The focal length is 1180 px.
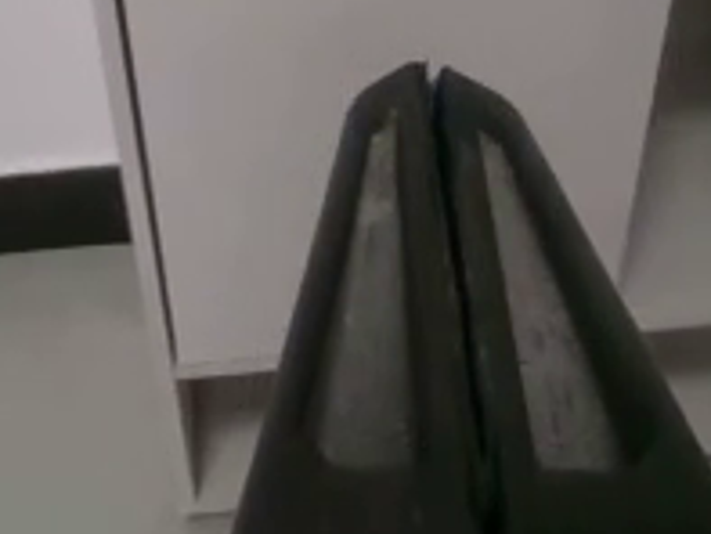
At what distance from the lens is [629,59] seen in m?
0.46

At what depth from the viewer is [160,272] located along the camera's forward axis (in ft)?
1.62

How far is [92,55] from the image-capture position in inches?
26.30

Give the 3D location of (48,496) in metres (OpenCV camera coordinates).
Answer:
(-0.164, 0.121, 0.640)

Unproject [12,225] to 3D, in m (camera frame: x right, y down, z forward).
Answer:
(-0.213, -0.027, 0.731)

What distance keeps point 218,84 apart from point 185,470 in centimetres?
23.4

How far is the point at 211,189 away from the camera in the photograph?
0.47m

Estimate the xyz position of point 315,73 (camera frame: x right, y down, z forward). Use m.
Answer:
(-0.015, -0.073, 0.438)

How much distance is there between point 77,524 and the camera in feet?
2.07

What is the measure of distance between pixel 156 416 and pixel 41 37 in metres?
0.22

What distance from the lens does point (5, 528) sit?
62.8 centimetres

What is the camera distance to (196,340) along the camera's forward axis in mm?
525

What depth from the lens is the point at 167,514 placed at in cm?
63.3

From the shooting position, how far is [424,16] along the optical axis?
1.410 feet
